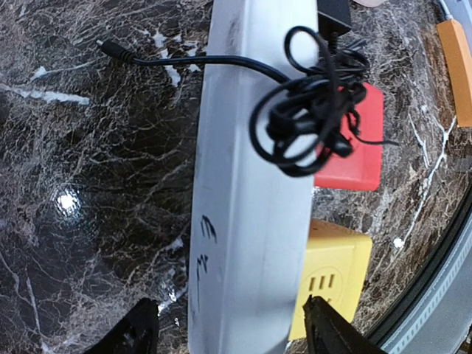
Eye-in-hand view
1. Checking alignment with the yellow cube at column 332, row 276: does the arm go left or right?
Right, that's it.
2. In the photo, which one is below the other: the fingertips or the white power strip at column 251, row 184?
In the photo, the fingertips are below the white power strip at column 251, row 184.
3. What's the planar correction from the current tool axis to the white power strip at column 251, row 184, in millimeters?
It's 4 millimeters right and 54 millimeters up in the gripper's frame.
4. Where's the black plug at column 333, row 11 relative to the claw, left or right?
Confirmed: right.
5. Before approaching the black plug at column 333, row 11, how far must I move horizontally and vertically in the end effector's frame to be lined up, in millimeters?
Aligning the claw with the black plug at column 333, row 11 in the gripper frame takes 60 millimeters right and 129 millimeters up.
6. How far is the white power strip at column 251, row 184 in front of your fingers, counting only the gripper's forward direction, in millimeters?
The white power strip at column 251, row 184 is 7 millimeters ahead.
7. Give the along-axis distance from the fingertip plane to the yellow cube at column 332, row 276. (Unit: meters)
Looks like 0.021 meters.
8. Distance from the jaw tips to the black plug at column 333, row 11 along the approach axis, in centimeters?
The black plug at column 333, row 11 is 8.9 centimeters ahead.
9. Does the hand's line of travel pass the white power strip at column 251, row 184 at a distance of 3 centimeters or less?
No.
